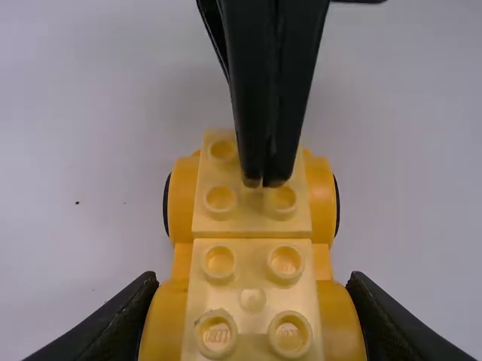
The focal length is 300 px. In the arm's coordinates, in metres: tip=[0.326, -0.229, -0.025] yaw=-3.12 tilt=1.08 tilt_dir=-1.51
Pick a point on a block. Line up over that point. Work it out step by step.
Block: at (253, 310)
Going straight down, the gripper lands at: (248, 289)
Error right in the picture ≈ 0.003 m
Error up in the picture ≈ -0.012 m
Picture right, in the arm's axes = (cos(yaw), sin(yaw)) = (cos(-3.12), sin(-3.12)) = (-1.000, -0.022)
Picture up, in the arm's axes = (-sin(yaw), cos(yaw)) = (0.022, -1.000)
Move = error right · picture right + error up · picture up = 0.003 · (-1.000, -0.022) + (-0.012) · (0.022, -1.000) = (-0.003, 0.012) m
New position = tip + move = (0.326, -0.229) + (-0.003, 0.012) = (0.323, -0.217) m
Distance to move = √((-0.003)² + 0.012²) = 0.012 m
Lined up before moving (within 0.02 m)? 0.012 < 0.02, so yes
